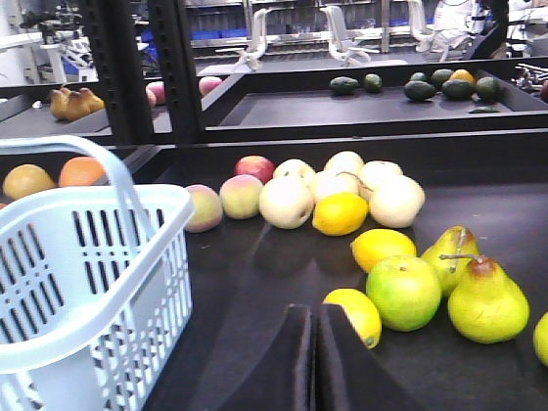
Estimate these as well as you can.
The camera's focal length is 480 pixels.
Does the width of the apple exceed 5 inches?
no

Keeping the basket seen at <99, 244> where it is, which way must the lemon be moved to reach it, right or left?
left

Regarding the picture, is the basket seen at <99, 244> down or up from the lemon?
up

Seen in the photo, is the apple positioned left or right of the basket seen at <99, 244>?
right

